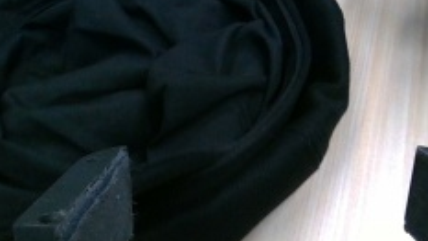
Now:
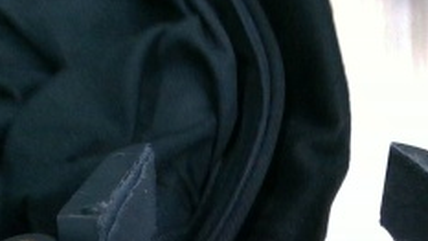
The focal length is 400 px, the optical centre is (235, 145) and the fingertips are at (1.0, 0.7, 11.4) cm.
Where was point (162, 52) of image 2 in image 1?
[239, 37]
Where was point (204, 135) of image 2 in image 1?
[259, 83]
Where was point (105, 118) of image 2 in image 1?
[203, 67]
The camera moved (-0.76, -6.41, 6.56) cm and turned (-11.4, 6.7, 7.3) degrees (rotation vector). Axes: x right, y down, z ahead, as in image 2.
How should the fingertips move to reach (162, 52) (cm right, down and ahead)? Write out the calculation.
Match in image 1: (239, 37)
Lens distortion: small
Corrected for the turn = (239, 37) rotated by (11.4, -6.7, -7.3) degrees = (170, -52)
Shift in y = -52 - 52 = -104 px
Pixels from centre = -52 - 145 = -197 px
Depth = (focal length * move down - pixels from centre * move ahead) / shift = (400 * (-6.41) - (-197) * 6.56) / (-104) = (-2564 - (-1292.32)) / (-104) = -1271.68 / (-104) = 12.2 cm
Right of the camera = (x - centre x) * depth / focal length = (162 - 235) * 12.2 / 400 = -2.2 cm
Down from the camera = (y - centre y) * depth / focal length = (52 - 145) * 12.2 / 400 = -2.8 cm
Offset = (right, down, depth) - fingertips = (-2.2, -2.8, 12.2) - (1.0, 0.7, 11.4) = (-3.2, -3.5, 0.8) cm
Between the fingers? no
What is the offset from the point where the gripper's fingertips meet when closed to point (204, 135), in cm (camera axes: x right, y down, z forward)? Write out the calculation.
Match in image 1: (259, 83)
Lens distortion: small
Corrected for the turn = (259, 83) rotated by (11.4, -6.7, -7.3) degrees = (198, -2)
Shift in y = -2 - 135 = -137 px
Pixels from centre = -2 - 145 = -147 px
Depth = (focal length * move down - pixels from centre * move ahead) / shift = (400 * (-6.41) - (-147) * 6.56) / (-137) = (-2564 - (-964.32)) / (-137) = -1599.68 / (-137) = 11.7 cm
Right of the camera = (x - centre x) * depth / focal length = (204 - 235) * 11.7 / 400 = -0.9 cm
Down from the camera = (y - centre y) * depth / focal length = (135 - 145) * 11.7 / 400 = -0.3 cm
Offset = (right, down, depth) - fingertips = (-0.9, -0.3, 11.7) - (1.0, 0.7, 11.4) = (-1.9, -1.0, 0.3) cm
Between the fingers? maybe
